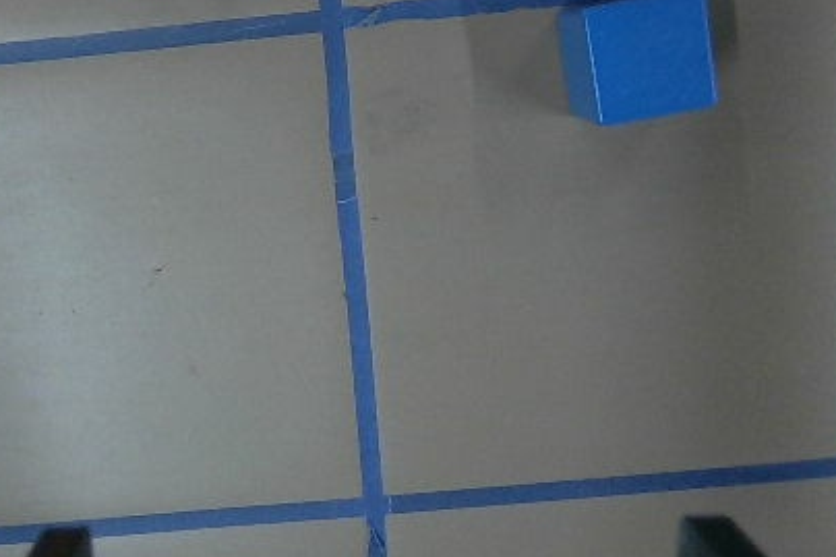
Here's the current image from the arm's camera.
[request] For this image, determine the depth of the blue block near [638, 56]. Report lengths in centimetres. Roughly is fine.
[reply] about 39 centimetres
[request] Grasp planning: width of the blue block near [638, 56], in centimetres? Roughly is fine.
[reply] about 6 centimetres
